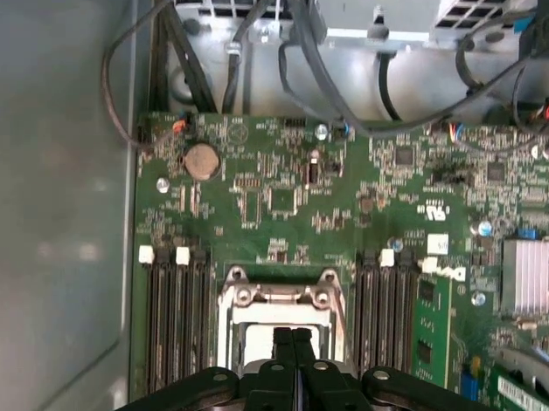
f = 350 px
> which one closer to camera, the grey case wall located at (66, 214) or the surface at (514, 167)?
the grey case wall located at (66, 214)
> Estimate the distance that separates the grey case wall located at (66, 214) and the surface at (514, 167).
roughly 24.8 cm
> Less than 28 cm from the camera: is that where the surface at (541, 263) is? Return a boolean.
true
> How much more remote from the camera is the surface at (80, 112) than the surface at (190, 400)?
roughly 5.8 cm
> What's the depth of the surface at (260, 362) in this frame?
roughly 12.0 cm
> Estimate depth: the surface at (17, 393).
roughly 11.5 cm
